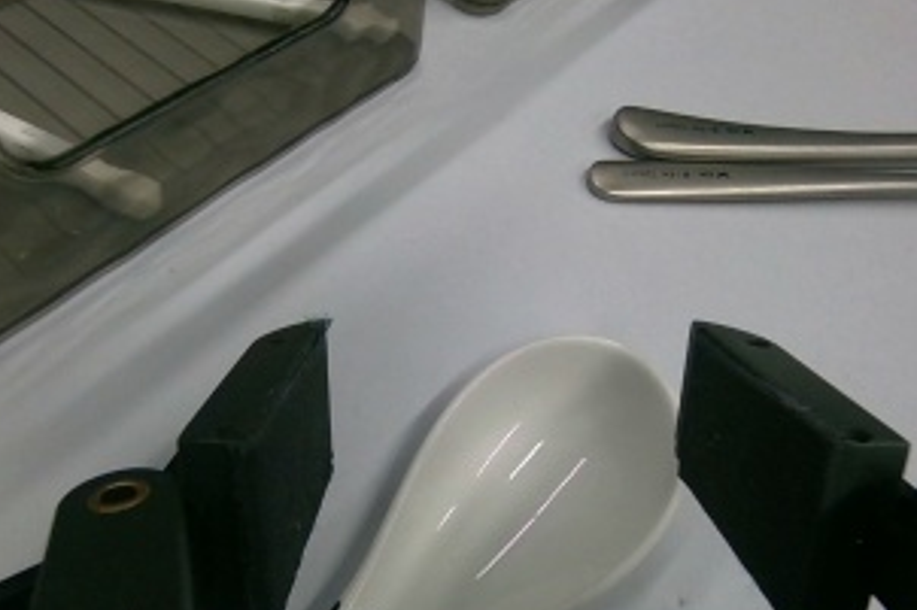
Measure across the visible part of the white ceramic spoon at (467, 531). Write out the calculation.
True span ≈ 3.9 cm
Opposite edges: (402, 491), (580, 600)
Span in pixels = sqrt((580 - 402)^2 + (600 - 491)^2) = 209 px
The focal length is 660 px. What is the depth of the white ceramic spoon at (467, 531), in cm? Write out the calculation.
Distance = focal length * true span / span in pixels = 660 * 3.9 / 209 = 12.3 cm
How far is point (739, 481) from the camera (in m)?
0.082
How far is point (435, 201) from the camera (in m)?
0.169
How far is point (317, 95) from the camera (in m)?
0.166
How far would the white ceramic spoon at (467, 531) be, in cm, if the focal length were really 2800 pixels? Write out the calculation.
Distance = focal length * true span / span in pixels = 2800 * 3.9 / 209 = 52.2 cm
